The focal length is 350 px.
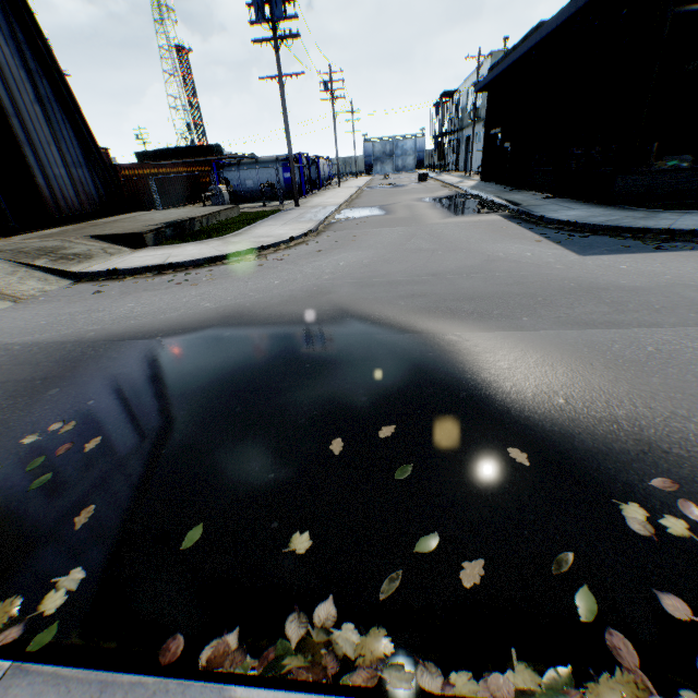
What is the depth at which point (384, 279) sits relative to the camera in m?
7.06

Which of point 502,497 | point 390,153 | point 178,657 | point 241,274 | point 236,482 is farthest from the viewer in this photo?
point 390,153

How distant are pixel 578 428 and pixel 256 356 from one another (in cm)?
356

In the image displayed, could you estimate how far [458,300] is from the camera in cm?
573

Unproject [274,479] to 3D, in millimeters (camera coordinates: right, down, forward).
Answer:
(-577, 1007, 2697)

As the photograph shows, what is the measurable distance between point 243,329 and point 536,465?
4.22 meters

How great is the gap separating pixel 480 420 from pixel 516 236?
8.38 metres

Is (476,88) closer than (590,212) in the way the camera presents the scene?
No

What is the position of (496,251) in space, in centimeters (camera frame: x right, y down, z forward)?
(355, -235, 839)

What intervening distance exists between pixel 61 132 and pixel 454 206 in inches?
705

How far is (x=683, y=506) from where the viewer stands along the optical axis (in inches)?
87.9

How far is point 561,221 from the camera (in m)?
10.4

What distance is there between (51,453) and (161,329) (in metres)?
2.75

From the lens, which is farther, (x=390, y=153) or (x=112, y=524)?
(x=390, y=153)

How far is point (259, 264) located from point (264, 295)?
2613 millimetres

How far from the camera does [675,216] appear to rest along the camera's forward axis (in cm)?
944

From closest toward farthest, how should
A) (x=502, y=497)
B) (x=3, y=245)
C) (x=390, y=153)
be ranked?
1. (x=502, y=497)
2. (x=3, y=245)
3. (x=390, y=153)

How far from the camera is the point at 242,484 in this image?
2.67 meters

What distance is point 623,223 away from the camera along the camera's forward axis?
9.20m

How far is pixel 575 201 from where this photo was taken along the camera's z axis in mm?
13516

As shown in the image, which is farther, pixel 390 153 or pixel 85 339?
pixel 390 153

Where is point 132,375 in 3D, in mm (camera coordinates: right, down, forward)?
(-2685, 331, 4328)

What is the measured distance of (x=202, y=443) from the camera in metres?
3.13
